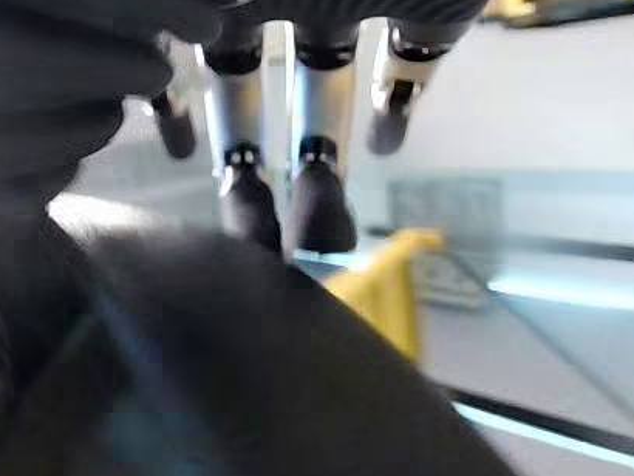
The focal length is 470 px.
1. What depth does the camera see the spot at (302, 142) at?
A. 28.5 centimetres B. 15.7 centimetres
B.
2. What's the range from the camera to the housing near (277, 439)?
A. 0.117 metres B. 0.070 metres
B.
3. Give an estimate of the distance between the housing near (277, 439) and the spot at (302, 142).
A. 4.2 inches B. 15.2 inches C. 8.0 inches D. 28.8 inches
A.
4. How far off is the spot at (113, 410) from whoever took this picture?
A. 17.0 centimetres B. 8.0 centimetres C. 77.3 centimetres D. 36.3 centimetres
B.
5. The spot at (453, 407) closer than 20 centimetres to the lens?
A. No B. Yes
B.
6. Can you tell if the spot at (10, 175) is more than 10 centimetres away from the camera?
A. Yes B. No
B.
